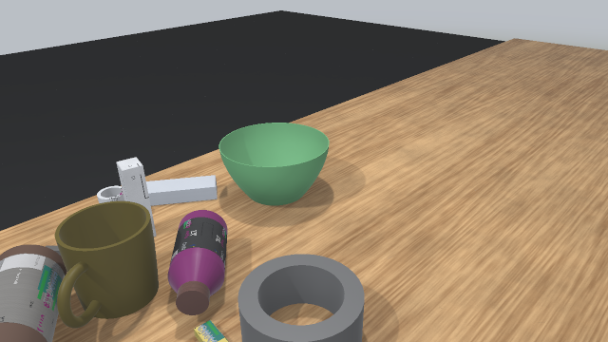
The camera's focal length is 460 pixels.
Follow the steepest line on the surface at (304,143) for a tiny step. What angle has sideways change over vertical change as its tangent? 20 degrees
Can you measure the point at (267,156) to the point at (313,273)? 0.293 m
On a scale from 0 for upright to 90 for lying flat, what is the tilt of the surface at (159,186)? 89 degrees
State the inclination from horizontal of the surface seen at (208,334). 0 degrees
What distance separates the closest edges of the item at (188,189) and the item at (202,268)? 0.112 m
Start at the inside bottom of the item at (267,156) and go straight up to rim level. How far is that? 0.073 m
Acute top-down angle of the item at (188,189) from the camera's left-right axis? 10 degrees
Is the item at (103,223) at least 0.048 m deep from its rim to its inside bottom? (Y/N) Y
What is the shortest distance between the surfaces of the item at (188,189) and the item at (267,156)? 0.025 m
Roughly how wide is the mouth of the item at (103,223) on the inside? 0.078 m
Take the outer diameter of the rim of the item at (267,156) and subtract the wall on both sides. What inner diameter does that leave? 0.147 m
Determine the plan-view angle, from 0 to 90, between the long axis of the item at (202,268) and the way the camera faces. 6 degrees
